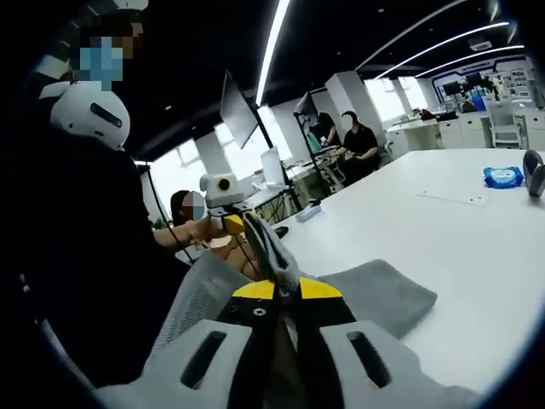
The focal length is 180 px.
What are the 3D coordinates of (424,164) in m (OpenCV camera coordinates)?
(0.737, -0.173, 0.705)

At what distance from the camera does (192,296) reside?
24.8cm

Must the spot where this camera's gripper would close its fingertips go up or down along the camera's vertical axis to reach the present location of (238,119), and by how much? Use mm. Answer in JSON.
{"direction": "up", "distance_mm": 535}

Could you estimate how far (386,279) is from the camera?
28.8 cm

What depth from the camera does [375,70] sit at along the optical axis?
4.002m

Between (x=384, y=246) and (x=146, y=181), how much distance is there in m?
5.479

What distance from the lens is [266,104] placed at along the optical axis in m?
4.528

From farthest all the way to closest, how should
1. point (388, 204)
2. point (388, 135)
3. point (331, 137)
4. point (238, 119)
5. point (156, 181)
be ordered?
1. point (156, 181)
2. point (388, 135)
3. point (331, 137)
4. point (238, 119)
5. point (388, 204)

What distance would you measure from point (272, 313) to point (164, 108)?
146.72 inches

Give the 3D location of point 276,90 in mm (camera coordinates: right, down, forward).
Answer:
(-150, -2753, 4020)

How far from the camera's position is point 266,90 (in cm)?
383.2

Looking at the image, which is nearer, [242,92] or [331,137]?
[242,92]

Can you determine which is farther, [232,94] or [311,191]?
[311,191]

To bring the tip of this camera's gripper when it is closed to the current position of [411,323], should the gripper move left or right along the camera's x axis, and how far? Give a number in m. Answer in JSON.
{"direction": "right", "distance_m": 0.189}

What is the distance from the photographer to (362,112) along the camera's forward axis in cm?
377.6

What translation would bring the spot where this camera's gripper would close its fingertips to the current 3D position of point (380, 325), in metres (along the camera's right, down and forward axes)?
(0.147, 0.150, 0.077)

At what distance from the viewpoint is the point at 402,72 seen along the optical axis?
4.083 m

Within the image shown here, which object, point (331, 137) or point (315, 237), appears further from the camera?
point (331, 137)

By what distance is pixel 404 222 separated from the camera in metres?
0.423

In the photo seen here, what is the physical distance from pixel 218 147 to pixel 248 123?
3908 mm

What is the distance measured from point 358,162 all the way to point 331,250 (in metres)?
2.028

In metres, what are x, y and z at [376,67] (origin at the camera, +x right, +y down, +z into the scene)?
(2.842, -3.924, 3.774)

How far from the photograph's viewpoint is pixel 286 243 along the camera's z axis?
65.5cm

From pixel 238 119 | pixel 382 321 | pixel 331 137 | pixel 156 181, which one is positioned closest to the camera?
pixel 382 321

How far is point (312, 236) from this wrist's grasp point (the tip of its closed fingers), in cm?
50.5

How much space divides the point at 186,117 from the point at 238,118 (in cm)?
316.7

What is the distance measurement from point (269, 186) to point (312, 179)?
5.242 feet
